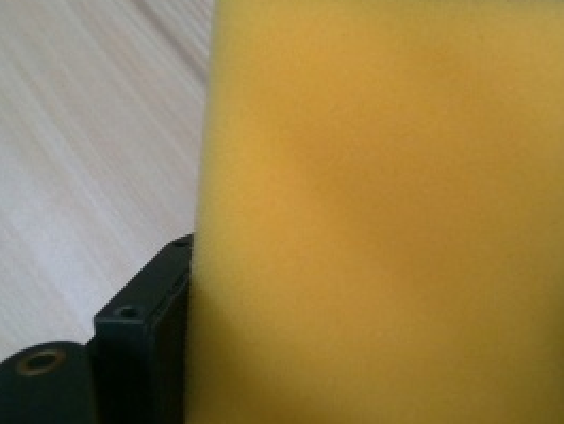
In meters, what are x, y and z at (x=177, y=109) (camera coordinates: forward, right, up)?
(0.234, -0.050, 0.050)

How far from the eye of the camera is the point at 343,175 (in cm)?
6.9

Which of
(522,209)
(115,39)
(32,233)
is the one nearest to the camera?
(522,209)

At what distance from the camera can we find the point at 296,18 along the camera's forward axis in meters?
0.069

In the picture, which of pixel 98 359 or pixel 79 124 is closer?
pixel 98 359

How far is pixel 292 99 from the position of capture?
7.0 centimetres

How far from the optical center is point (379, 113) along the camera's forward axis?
0.068m

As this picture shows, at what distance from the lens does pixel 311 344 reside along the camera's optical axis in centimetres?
7.0

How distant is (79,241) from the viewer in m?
0.221

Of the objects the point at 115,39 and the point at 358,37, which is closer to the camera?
the point at 358,37

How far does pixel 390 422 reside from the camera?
6.9 cm

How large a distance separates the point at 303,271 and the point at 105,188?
0.179 metres

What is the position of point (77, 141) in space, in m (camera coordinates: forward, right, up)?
(0.234, -0.096, 0.033)

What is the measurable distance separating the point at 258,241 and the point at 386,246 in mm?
19

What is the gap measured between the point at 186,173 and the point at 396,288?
0.171 m

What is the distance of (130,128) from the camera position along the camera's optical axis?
233mm

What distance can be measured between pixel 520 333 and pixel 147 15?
241 mm

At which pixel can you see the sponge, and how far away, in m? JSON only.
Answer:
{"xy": [396, 224], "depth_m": 0.068}
